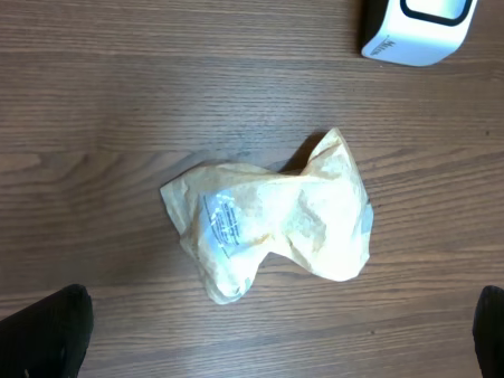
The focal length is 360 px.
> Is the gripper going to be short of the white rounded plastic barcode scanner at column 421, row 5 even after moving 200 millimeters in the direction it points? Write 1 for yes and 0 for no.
1
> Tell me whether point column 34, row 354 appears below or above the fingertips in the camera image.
below
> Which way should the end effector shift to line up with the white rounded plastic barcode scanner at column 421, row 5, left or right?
right
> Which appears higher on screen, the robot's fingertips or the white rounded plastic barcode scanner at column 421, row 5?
the white rounded plastic barcode scanner at column 421, row 5
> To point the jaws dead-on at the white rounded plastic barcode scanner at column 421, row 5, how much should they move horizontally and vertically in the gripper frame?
130 millimeters to the right, 69 millimeters up
